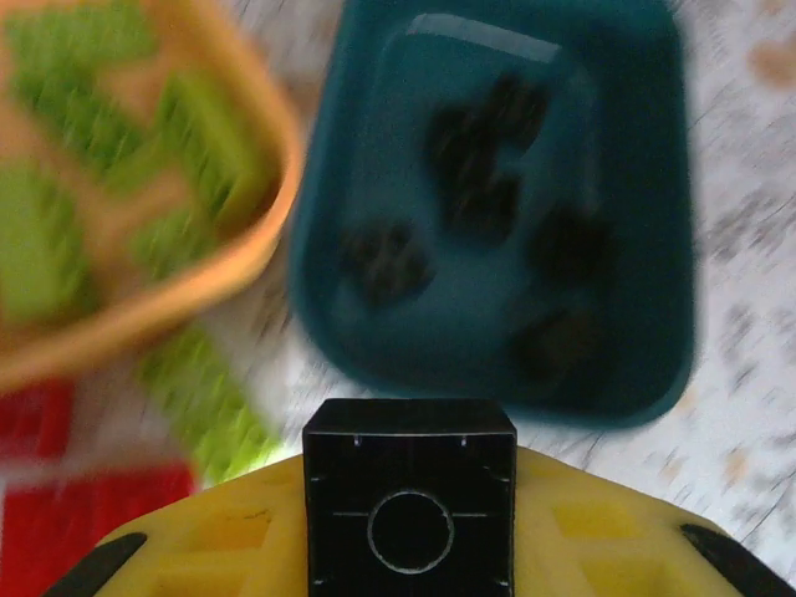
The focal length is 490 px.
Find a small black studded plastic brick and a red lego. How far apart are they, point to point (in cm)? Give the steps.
Small black studded plastic brick: pixel (573, 243), depth ≈ 24.3 cm
Red lego: pixel (54, 522), depth ≈ 17.5 cm
Offset in the image plane ≈ 24.0 cm
Depth offset = 24.3 - 17.5 = 6.8 cm
Straight-line distance = sqrt(offset in the image plane^2 + depth offset^2) = sqrt(24.0^2 + 6.8^2) = 24.9 cm
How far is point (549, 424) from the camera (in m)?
0.172
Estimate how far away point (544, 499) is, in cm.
7.0
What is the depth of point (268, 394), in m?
0.219
